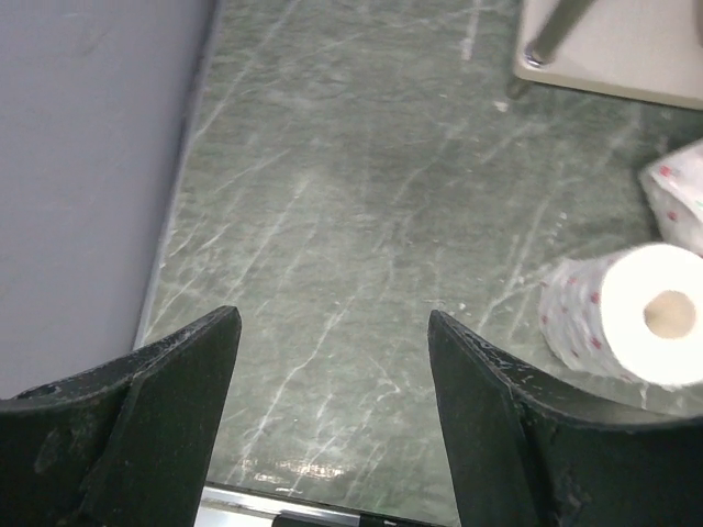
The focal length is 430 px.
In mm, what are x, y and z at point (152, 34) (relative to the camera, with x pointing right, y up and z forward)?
(-180, 211, 388)

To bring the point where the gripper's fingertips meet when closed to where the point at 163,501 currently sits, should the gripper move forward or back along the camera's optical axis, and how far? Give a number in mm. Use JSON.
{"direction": "back", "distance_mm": 64}

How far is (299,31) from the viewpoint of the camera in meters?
0.476

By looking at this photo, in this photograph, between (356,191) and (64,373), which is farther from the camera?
(356,191)

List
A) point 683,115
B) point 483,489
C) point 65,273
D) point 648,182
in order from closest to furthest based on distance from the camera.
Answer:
point 483,489, point 65,273, point 648,182, point 683,115

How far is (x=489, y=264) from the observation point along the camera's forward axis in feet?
1.448

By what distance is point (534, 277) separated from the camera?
439mm

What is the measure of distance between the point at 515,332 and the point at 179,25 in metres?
0.461

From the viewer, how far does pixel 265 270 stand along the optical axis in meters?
0.441

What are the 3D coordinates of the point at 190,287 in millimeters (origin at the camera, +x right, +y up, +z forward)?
(-163, -21, 439)

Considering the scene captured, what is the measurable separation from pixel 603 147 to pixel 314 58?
0.328m

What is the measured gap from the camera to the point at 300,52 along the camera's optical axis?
473mm

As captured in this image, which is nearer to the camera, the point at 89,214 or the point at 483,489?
the point at 483,489

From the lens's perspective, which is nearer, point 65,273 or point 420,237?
point 65,273

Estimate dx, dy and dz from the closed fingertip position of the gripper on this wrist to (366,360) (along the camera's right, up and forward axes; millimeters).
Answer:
(15, -75, 280)

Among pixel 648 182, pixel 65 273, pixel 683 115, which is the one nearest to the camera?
pixel 65 273

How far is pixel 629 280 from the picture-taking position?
12.76 inches

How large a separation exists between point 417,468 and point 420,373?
90 millimetres

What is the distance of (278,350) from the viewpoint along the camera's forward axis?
0.430 m

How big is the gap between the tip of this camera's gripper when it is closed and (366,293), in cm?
28.9

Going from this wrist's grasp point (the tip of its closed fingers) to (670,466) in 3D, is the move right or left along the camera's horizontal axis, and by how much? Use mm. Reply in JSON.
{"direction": "right", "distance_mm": 33}

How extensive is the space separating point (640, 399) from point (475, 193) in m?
0.263

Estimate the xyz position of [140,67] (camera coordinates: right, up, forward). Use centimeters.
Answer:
(-18.7, 17.7, 38.0)

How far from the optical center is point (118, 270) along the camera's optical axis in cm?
40.4

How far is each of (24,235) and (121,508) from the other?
0.286 metres

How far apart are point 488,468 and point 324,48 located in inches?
18.94

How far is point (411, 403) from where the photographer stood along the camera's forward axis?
42.3 cm
